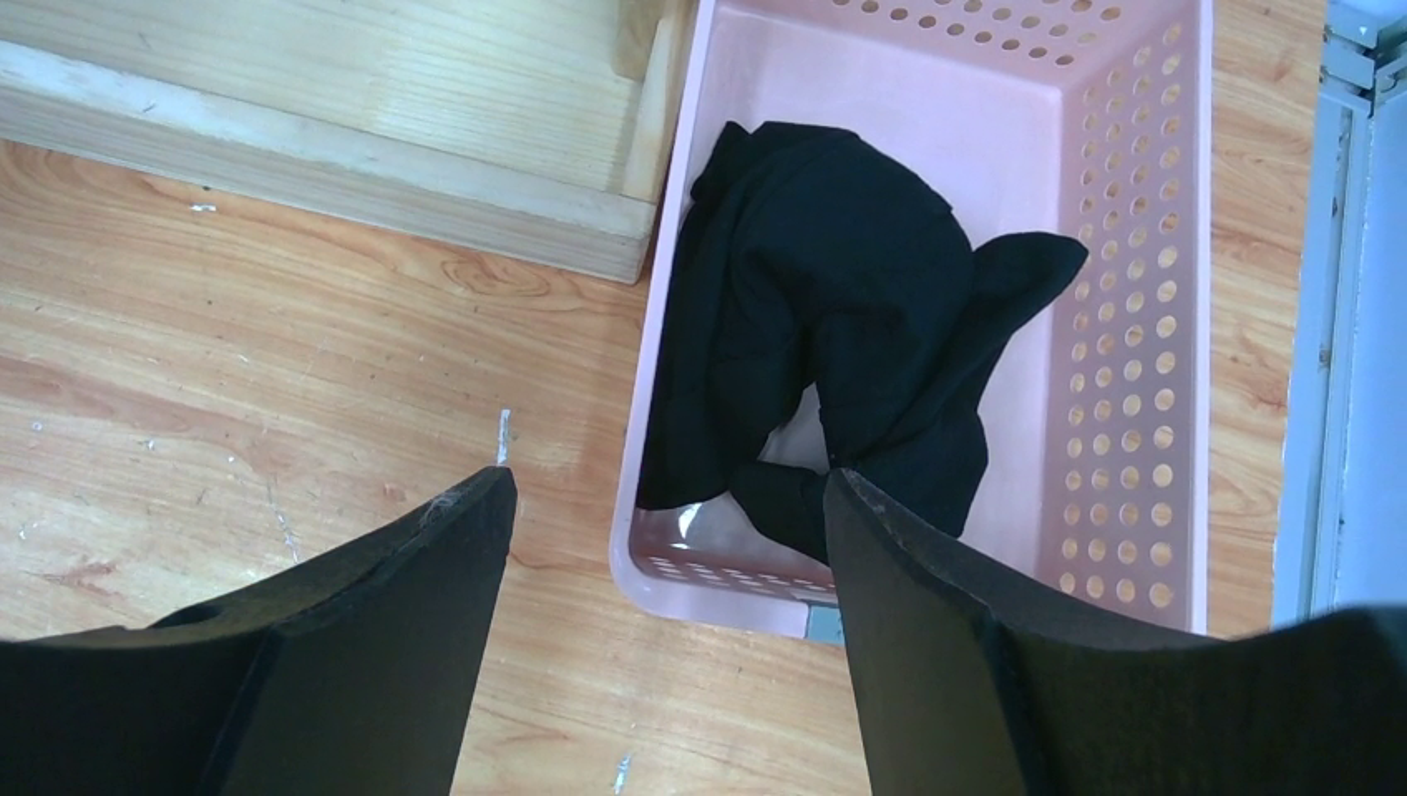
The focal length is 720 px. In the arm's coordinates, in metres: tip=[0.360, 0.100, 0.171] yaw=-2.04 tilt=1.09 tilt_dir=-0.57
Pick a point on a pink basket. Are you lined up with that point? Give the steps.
Pink basket: at (1032, 98)
Where the gripper would land if lowered vertically: (636, 506)
Offset right in the image ≈ 0.209 m
Offset up in the image ≈ 0.216 m
Image right, in the arm's axes = (cos(yaw), sin(yaw)) = (cos(-2.04), sin(-2.04)) = (-0.452, -0.892)
Image up, in the arm's axes = (-sin(yaw), cos(yaw)) = (0.892, -0.452)
Move = offset right · image right + offset up · image up = 0.209 · (-0.452, -0.892) + 0.216 · (0.892, -0.452) = (0.098, -0.284) m
Goal = tip + move = (0.360, 0.100) + (0.098, -0.284) = (0.458, -0.184) m
Distance to move = √(0.098² + (-0.284)²) = 0.300 m
Lined up (within 0.02 m)? 0.300 ≥ 0.02, so no
